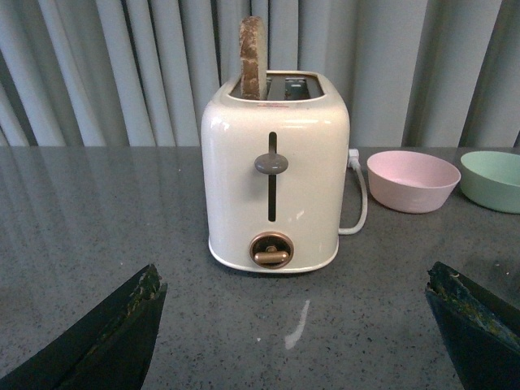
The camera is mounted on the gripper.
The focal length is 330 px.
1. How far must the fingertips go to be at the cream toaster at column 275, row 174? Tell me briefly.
13.6 cm, roughly.
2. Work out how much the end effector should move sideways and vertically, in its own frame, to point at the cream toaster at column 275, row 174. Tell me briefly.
Go 0.3 cm to the right and 3.1 cm down.
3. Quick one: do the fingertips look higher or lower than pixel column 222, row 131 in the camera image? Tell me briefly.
The fingertips are lower in the camera image.
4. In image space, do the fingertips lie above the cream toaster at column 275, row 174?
No.
